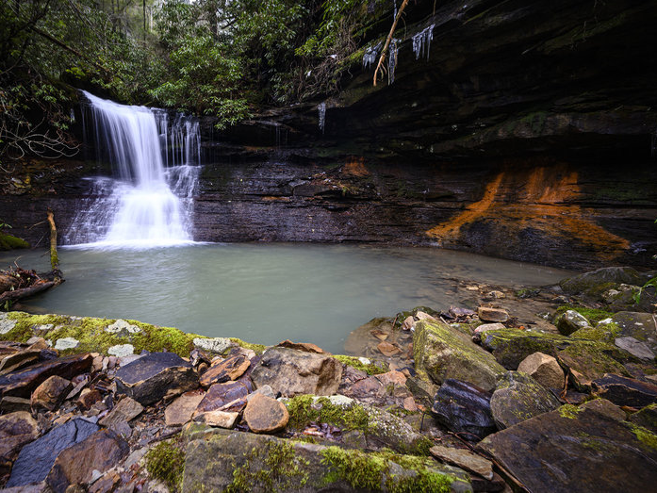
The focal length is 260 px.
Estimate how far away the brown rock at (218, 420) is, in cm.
120.7
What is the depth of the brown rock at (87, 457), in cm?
111.2
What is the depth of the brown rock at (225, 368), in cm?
174.2
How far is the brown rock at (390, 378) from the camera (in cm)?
188.7
